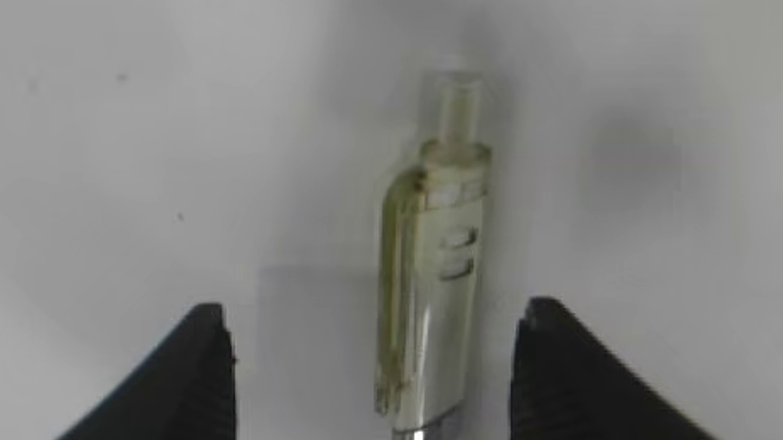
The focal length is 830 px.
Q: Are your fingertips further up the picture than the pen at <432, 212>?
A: No.
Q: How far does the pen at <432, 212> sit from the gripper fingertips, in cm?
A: About 1.9 cm straight-line.
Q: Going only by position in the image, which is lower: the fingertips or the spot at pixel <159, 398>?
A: In the image, the spot at pixel <159, 398> appears lower than the fingertips.
